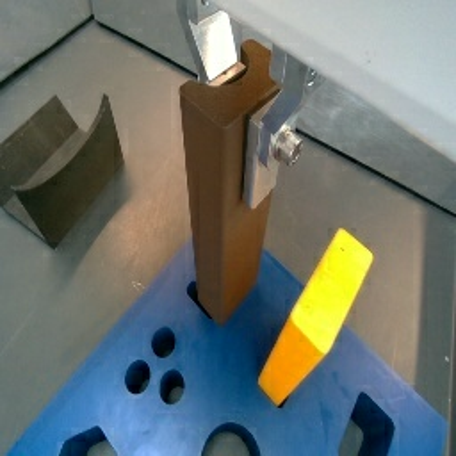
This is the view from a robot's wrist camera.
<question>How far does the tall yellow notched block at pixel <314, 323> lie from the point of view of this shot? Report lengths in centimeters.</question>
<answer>Approximately 12.8 centimeters.</answer>
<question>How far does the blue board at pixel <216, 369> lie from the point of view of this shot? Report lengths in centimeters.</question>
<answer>Approximately 21.4 centimeters.</answer>
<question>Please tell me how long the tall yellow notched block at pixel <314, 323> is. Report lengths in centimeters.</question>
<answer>Approximately 10.7 centimeters.</answer>
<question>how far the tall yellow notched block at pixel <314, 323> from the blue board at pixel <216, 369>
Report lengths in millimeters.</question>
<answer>Approximately 109 millimeters.</answer>
